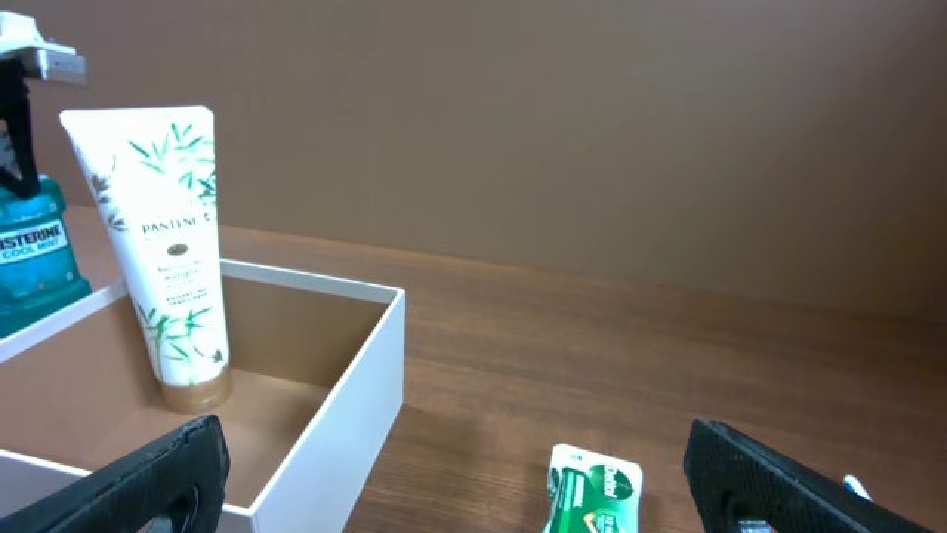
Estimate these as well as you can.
The arm's lateral step to align the jaws with the white Pantene tube at pixel (x=142, y=147) is 19.3 cm to the left.
To reach the box at pixel (x=67, y=422), the hand has to go left.
Pointing the TCP at the white Pantene tube at pixel (x=142, y=147) means moving it in the image up.
